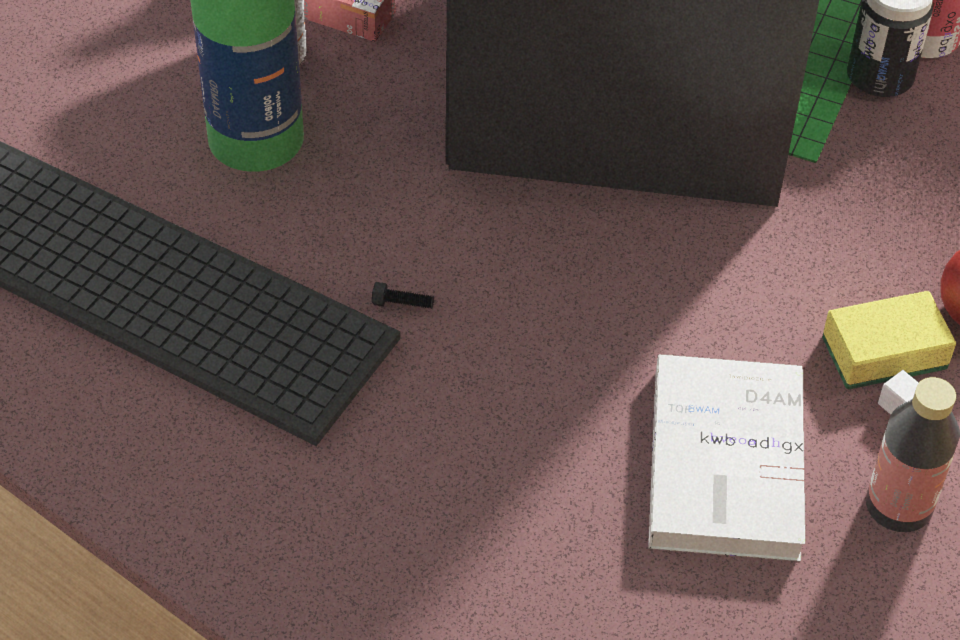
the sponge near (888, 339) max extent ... 0.3 feet
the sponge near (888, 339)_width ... 0.2 feet
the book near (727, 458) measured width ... 0.4 feet
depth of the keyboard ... 5.6 feet
